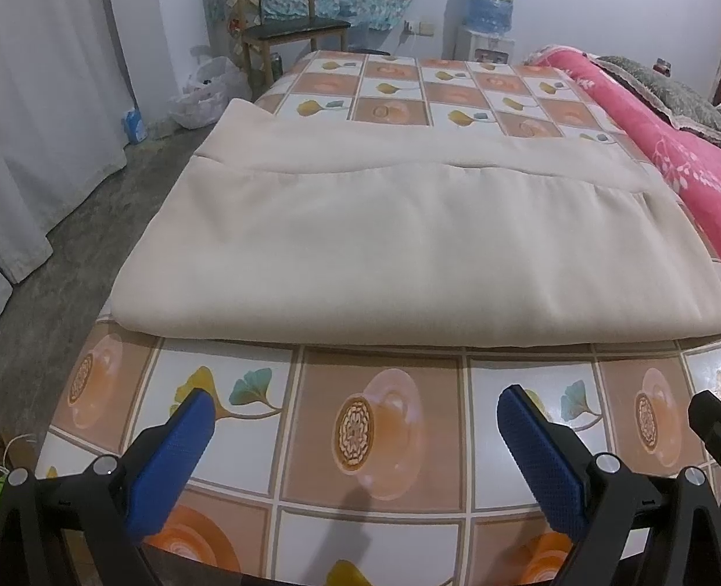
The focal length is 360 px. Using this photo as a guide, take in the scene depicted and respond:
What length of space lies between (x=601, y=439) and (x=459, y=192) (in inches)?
7.54

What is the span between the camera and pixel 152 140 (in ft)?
4.57

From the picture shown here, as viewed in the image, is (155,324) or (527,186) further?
(527,186)

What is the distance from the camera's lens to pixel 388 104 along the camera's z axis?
43.7 centimetres

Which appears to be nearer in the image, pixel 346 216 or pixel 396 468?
pixel 396 468

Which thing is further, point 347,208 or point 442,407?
point 347,208

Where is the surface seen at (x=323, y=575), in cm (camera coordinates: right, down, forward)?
(-1.8, 14.1, 13.7)

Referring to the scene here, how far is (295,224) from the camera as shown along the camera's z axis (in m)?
0.24

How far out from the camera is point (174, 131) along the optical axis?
1425mm

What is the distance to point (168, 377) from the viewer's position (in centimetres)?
19.9

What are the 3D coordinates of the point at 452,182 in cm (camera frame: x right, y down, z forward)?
(6.6, -7.9, 24.0)

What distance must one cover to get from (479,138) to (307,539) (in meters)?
0.34

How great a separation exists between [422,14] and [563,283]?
2127mm

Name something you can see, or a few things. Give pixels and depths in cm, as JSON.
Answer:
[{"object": "tiled-pattern table", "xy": [378, 424], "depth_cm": 18.7}, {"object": "wooden chair", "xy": [285, 34], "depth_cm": 112.6}, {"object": "large cream cloth", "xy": [401, 249], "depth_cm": 21.0}]

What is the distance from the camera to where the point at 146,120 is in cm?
146.8

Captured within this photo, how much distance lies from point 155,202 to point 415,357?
1210 millimetres

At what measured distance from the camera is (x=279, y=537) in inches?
5.81

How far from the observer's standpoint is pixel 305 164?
0.28 meters
